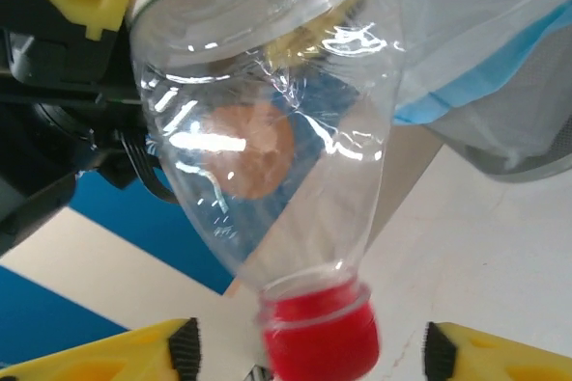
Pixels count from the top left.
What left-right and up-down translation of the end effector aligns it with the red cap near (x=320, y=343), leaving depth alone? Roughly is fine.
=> 2 millimetres to the right and 1 millimetre down
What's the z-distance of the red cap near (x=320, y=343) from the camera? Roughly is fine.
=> around 94 millimetres
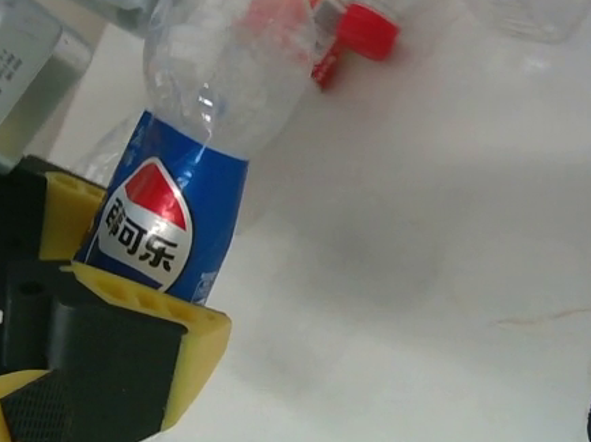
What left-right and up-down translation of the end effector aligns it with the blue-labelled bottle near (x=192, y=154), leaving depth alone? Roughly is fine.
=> 46 millimetres to the left and 8 millimetres up
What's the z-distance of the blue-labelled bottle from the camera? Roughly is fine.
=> around 179 millimetres
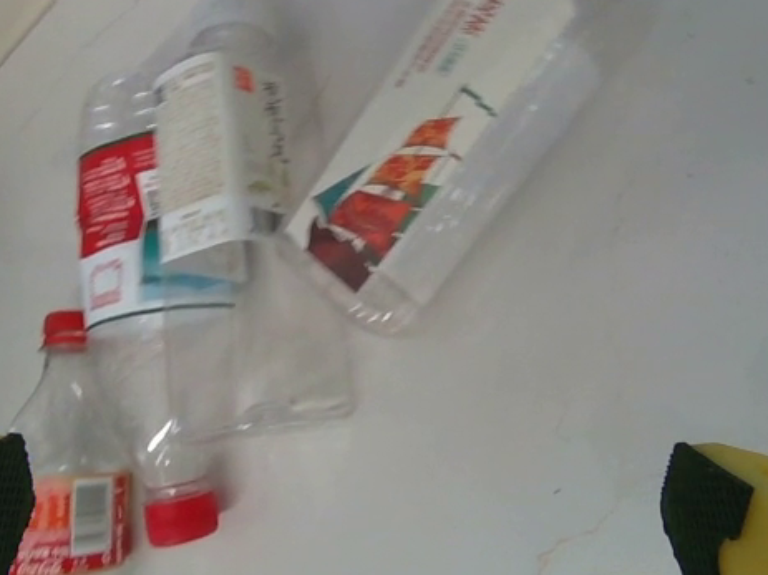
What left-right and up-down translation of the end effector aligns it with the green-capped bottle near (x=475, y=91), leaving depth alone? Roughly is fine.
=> 39 millimetres to the right and 23 millimetres up
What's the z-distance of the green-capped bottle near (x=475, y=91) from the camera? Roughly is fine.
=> around 199 millimetres
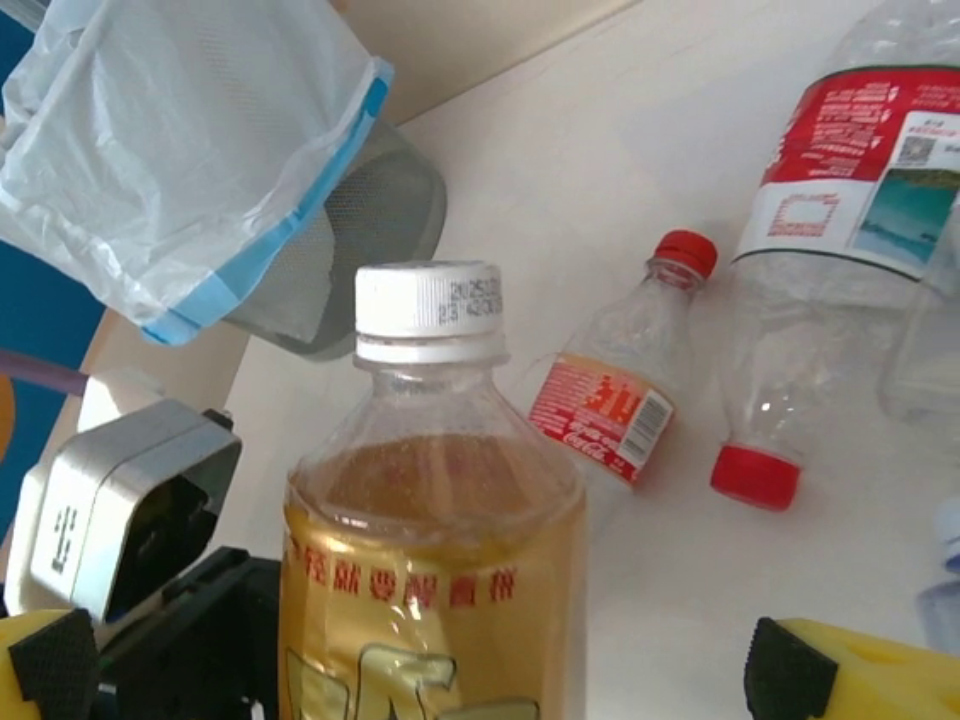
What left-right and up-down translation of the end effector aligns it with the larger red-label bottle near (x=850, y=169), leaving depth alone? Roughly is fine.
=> 176 millimetres to the right and 38 millimetres up
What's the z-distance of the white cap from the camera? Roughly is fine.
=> around 127 millimetres
